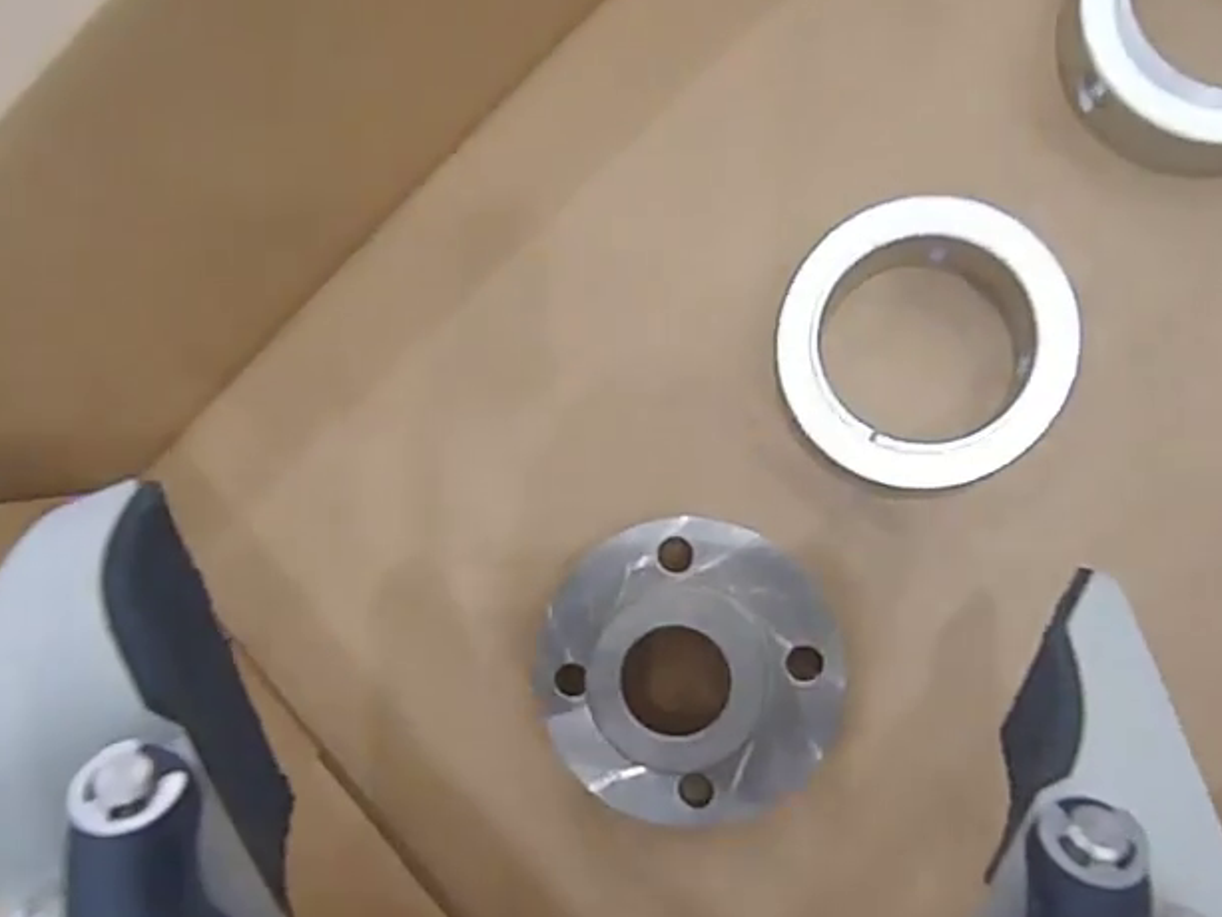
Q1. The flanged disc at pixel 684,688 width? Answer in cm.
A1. 5.4

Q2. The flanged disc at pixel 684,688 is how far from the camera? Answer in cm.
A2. 17.5

